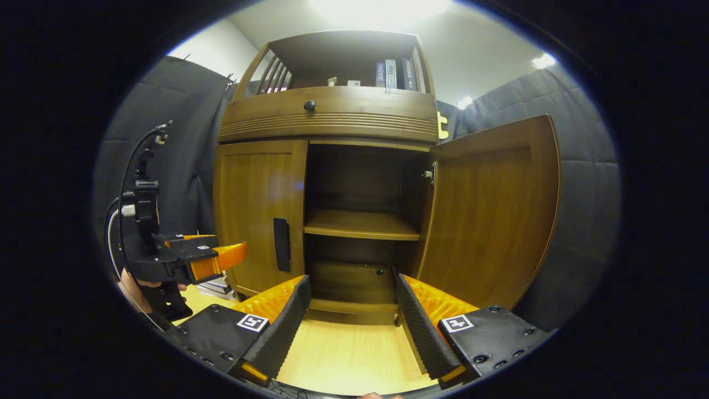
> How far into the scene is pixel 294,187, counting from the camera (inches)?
It's roughly 13.4 inches from the lens.
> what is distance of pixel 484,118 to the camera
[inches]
31.4 inches, roughly.
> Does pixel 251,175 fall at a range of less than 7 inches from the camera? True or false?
False.
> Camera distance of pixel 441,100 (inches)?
The depth is 38.4 inches.
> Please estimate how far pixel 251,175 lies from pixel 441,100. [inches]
52.3 inches
